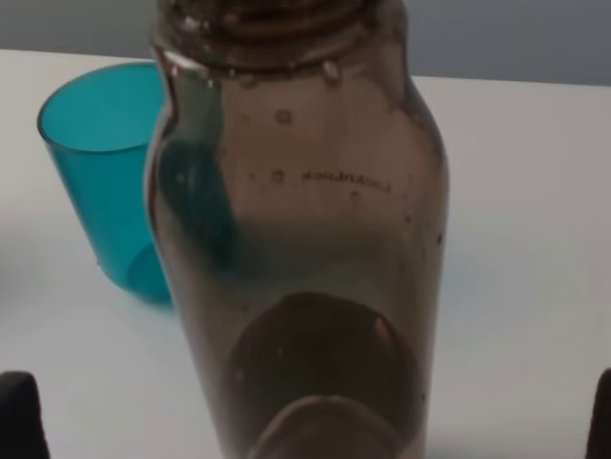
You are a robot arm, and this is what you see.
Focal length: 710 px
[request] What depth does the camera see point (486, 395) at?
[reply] 0.297 meters.
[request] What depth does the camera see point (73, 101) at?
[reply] 0.302 meters.
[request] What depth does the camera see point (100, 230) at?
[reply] 0.304 meters.
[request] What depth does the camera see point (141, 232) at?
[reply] 0.306 meters.
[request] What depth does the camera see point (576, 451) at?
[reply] 0.278 meters.
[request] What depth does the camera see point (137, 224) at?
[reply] 0.302 meters.
